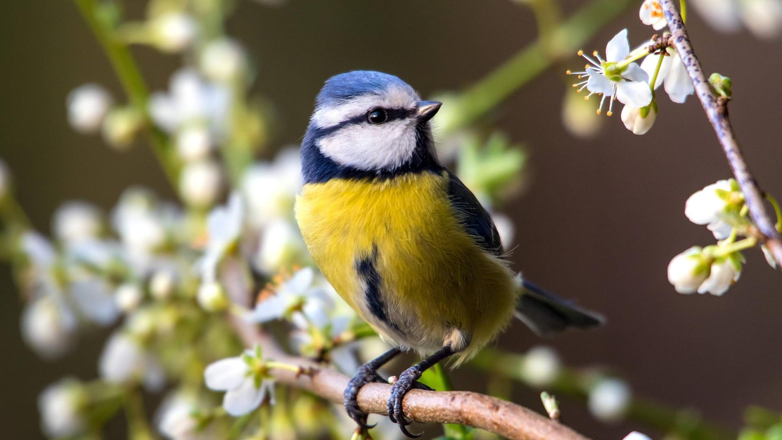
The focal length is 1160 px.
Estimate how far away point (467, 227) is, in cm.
32.4
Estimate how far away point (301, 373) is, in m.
0.29
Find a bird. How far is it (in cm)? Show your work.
Location: (407, 236)
Edges: (328, 80), (469, 355)
Size in the image = √((469 − 328)² + (355 − 80)²) = 309 px
Physical size ≈ 8.6 cm
Depth = focal length × physical size ÷ size in the image = 1160 × 8.6 ÷ 309 = 32.3 cm
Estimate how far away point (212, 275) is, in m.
0.33
